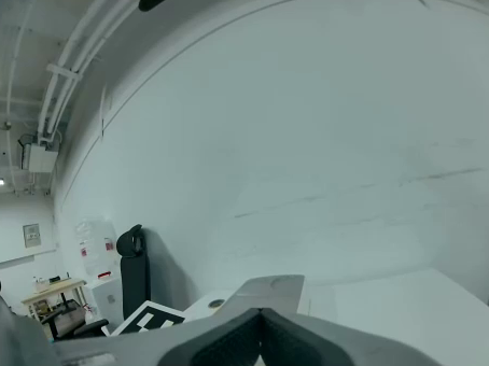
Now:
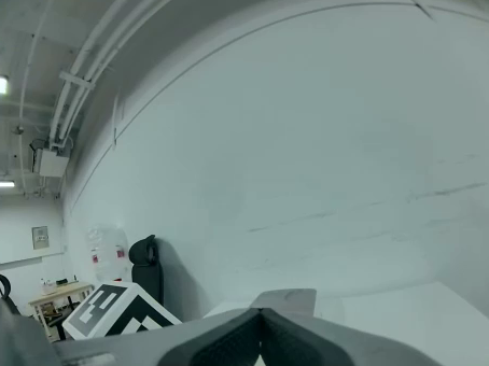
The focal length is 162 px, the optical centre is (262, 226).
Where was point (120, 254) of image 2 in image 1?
[108, 247]
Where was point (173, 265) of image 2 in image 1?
[161, 255]
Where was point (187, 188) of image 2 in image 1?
[173, 175]
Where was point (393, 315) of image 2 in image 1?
[386, 303]
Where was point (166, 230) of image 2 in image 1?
[154, 221]
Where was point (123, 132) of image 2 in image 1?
[110, 123]
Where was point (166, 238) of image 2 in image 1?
[153, 228]
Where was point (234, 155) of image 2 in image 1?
[220, 139]
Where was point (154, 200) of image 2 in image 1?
[141, 189]
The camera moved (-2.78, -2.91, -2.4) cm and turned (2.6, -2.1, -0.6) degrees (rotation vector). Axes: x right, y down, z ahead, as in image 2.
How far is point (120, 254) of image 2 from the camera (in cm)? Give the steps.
Same point in image 1: (108, 247)
Lens distortion: too large to triangulate
Depth by eye ~ 103.7 cm
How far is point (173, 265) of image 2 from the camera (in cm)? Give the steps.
Same point in image 1: (161, 255)
Lens distortion: too large to triangulate
Depth by eye ~ 86.8 cm
